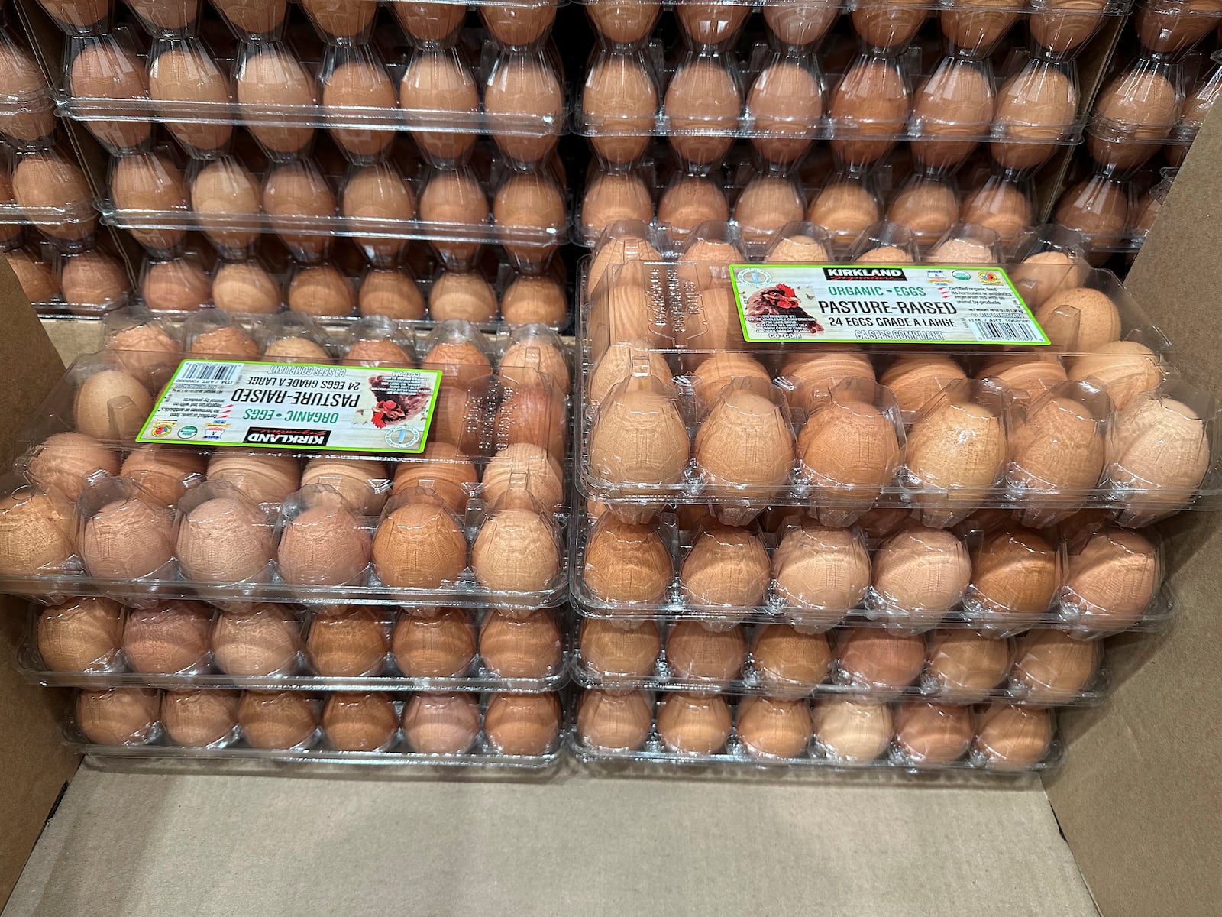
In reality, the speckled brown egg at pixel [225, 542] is 4.5 centimetres wide.
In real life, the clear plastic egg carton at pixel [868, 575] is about 27.7 centimetres long.
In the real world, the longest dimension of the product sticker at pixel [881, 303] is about 14.7 centimetres.
